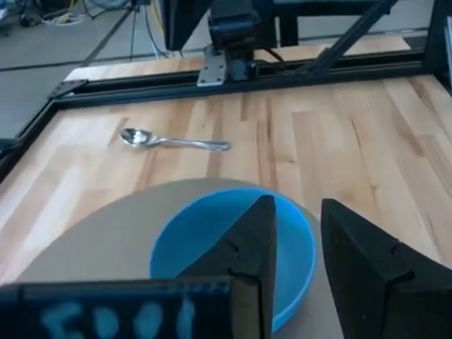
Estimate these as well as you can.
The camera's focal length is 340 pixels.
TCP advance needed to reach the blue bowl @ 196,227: 21.1 centimeters
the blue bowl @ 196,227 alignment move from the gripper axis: 8.8 centimeters left, 14.0 centimeters down
